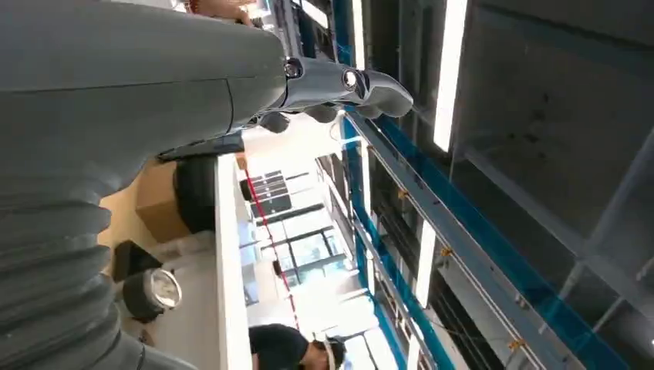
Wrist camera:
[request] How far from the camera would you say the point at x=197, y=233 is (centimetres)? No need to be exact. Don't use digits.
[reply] one hundred seven centimetres
